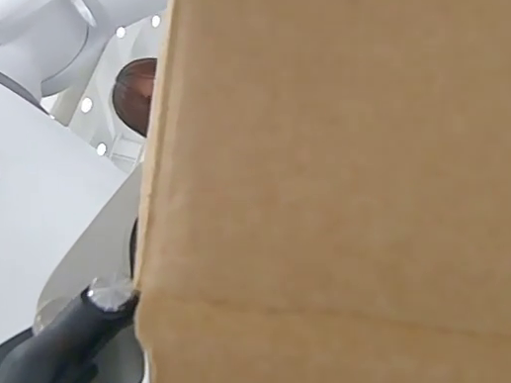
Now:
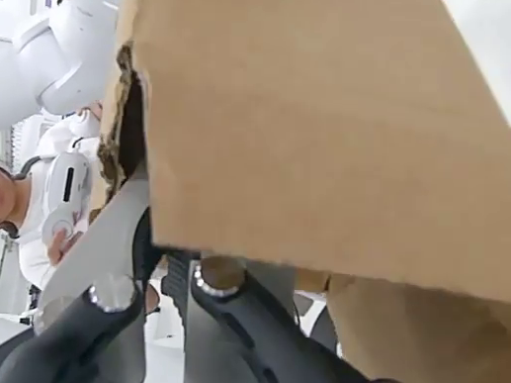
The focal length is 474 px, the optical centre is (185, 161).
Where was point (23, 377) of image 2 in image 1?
on the gripper
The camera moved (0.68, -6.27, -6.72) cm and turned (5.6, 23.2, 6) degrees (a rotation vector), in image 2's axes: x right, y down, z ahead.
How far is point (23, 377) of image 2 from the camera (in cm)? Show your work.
Same point in image 1: it moves with the camera, so can't triangulate
Depth ≈ 6.8 cm
